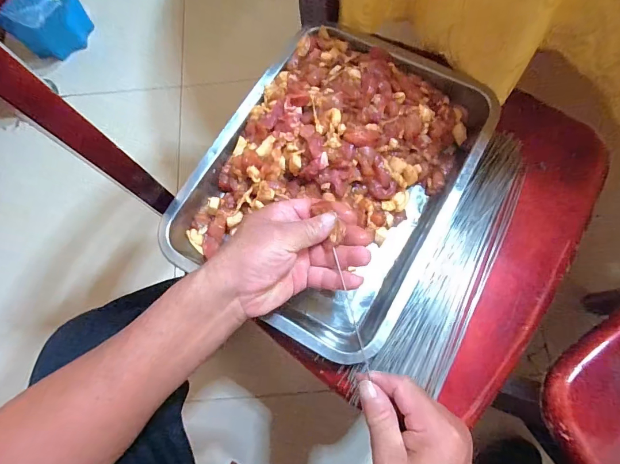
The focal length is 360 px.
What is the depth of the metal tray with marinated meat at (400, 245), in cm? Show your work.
Opposite edges: (424, 57), (265, 323)
Physical size ≈ 34.3 cm
Apparent size = √((424 - 265)² + (323 - 57)²) = 310 px
Distance from the camera = focal length × physical size / apparent size = 360 × 34.3 / 310 = 39.8 cm
